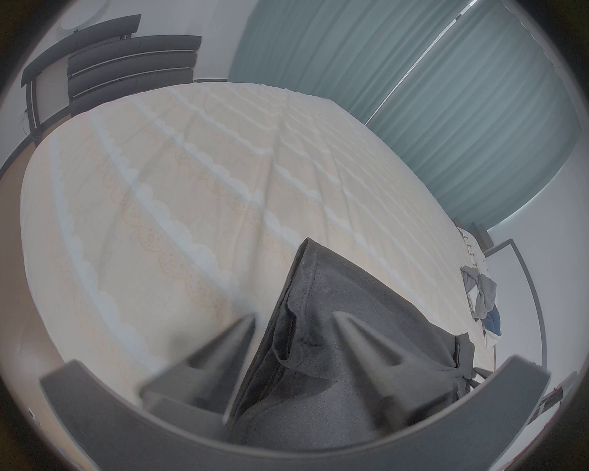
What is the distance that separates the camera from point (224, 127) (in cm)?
19.6

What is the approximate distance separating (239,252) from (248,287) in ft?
0.09

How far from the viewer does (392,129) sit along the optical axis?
3.421 ft

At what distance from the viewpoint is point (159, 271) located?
0.286ft

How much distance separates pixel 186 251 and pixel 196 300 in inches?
1.46

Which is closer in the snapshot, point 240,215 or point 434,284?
point 240,215

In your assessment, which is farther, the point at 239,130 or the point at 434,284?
the point at 434,284

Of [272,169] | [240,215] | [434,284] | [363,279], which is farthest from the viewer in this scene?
[434,284]

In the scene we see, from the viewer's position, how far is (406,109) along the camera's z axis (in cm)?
87.7

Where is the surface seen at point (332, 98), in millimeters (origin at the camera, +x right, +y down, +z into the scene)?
(345, -1207, 1099)

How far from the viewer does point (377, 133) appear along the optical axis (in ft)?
3.70

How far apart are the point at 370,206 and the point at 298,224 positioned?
0.17 meters

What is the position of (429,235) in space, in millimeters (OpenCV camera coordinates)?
(410, -1, 388)

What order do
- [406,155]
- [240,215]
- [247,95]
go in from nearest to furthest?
[240,215], [247,95], [406,155]

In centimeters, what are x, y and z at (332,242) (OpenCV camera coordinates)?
(4.5, 0.8, 17.9)

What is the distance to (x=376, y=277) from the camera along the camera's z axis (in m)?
0.19

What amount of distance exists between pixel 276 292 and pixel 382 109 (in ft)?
5.14

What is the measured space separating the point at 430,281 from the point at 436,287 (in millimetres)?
32

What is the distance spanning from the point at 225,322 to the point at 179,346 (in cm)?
3.4

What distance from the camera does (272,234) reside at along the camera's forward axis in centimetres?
14.7

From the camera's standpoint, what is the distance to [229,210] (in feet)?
0.45

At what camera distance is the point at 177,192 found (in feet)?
0.39

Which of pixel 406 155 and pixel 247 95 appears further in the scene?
pixel 406 155
